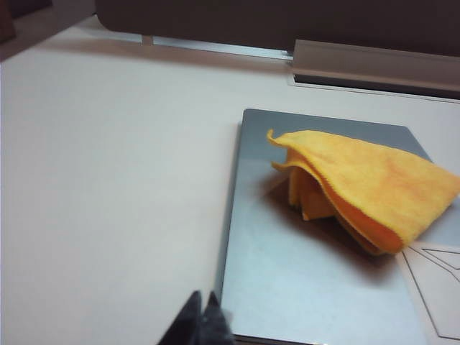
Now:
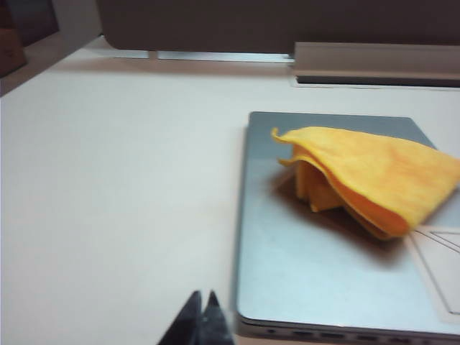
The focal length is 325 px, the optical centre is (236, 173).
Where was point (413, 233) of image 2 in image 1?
[406, 250]
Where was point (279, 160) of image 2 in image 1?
[273, 164]
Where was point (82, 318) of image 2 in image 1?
[52, 320]
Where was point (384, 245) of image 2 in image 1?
[375, 260]
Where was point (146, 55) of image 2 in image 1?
[141, 40]
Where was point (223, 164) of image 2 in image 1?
[213, 162]
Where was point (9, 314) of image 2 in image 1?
out of view
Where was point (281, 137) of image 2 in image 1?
[276, 140]
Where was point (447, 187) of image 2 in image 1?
[442, 204]
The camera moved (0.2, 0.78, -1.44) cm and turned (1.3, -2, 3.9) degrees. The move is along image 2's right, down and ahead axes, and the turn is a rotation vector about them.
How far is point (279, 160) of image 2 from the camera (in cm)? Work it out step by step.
Match in image 1: (273, 164)
Lens distortion: small
With the camera's turn undone = (273, 164) rotated by (-1.3, 2, -3.9) degrees = (284, 168)
Disparity in y = 168 − 160 = 8 px, too small to triangulate
Depth by eye ≈ 31.6 cm
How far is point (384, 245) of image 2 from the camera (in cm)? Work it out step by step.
Match in image 1: (375, 260)
Lens distortion: small
With the camera's turn undone = (375, 260) rotated by (-1.3, 2, -3.9) degrees = (396, 259)
Disparity in y = 259 − 245 = 14 px
Pixels from centre = 259 − 173 = 86 px
Depth = (focal length × move down − pixels from centre × move ahead) ÷ disparity = (325 × 0.78 − 86 × (-1.44)) ÷ 14 = (253.5 − (-123.84)) ÷ 14 = 377.34 ÷ 14 = 27.0 cm
